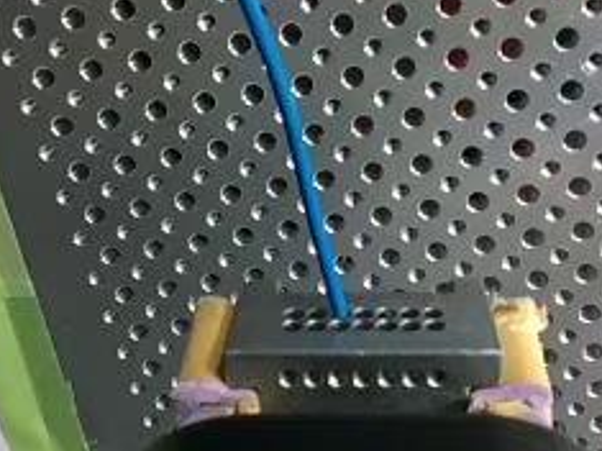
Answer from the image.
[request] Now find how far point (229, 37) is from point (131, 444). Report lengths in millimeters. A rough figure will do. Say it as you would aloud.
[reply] two hundred eleven millimetres
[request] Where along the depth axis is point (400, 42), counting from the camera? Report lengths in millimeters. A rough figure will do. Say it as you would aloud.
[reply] two hundred eighty-five millimetres
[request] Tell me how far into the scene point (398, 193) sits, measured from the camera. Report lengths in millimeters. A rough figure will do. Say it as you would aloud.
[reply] three hundred fifteen millimetres
